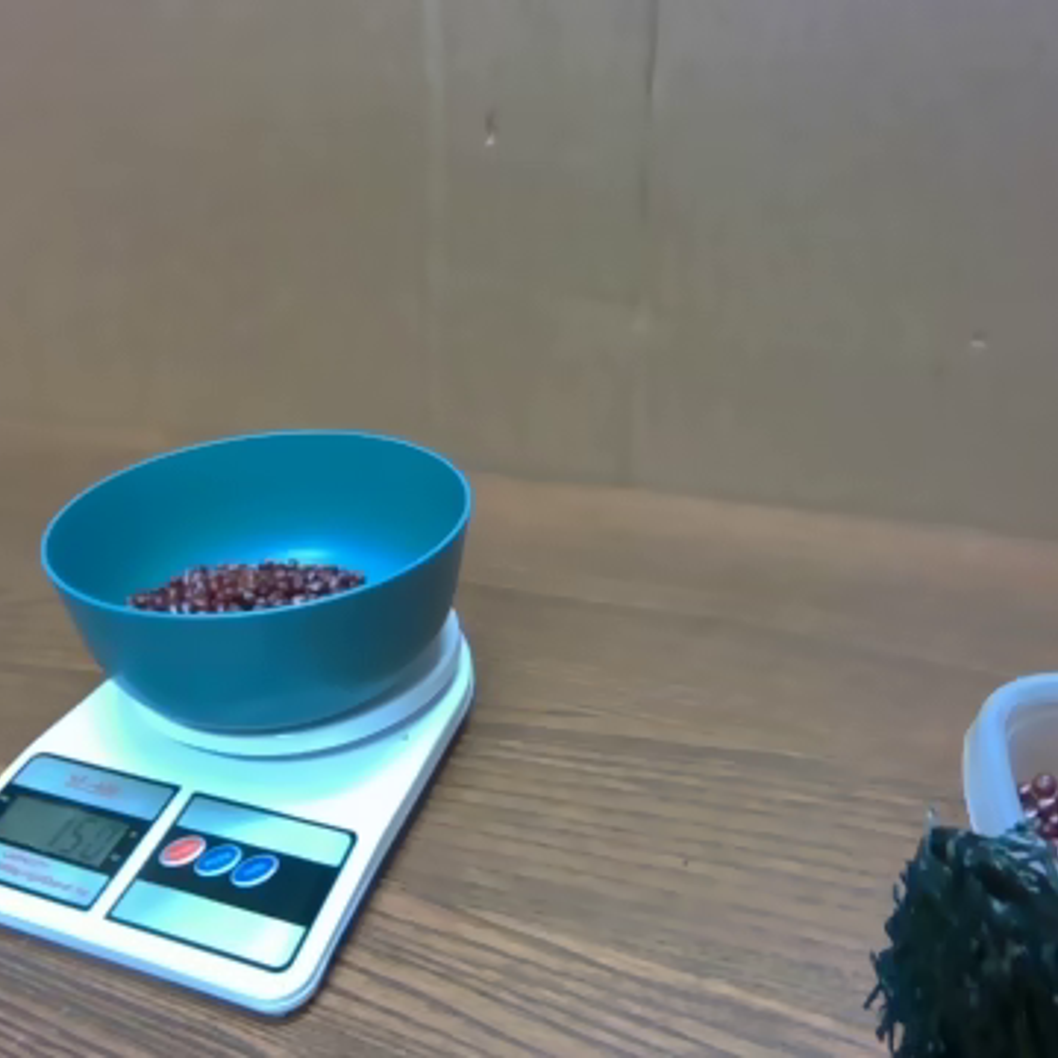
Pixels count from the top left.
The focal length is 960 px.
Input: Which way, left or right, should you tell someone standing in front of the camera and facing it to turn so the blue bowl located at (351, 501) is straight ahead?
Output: right
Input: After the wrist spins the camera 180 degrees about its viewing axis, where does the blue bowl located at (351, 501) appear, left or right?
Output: right
